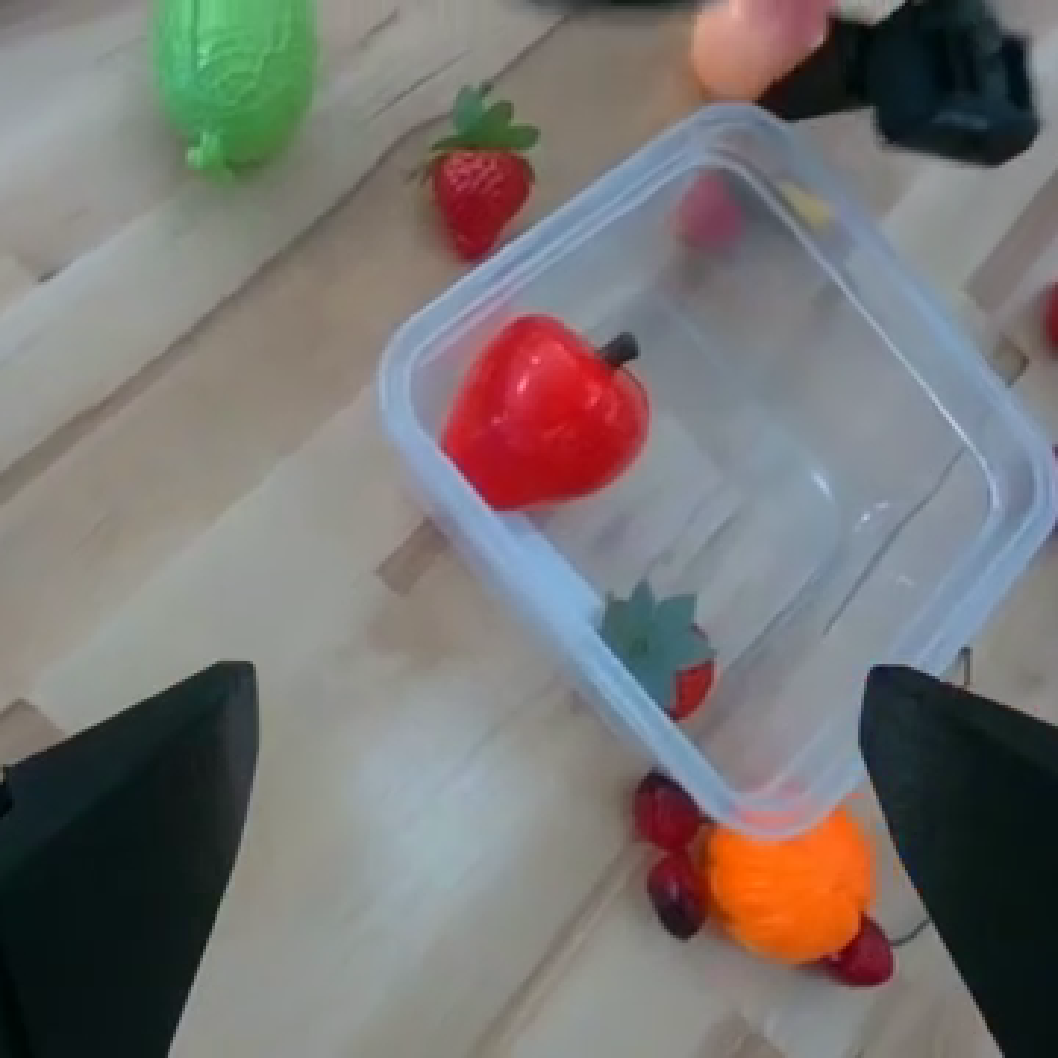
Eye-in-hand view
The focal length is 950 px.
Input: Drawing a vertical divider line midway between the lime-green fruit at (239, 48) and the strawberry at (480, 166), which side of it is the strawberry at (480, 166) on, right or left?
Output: right
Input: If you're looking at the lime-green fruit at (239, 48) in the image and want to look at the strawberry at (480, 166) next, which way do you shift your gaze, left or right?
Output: right
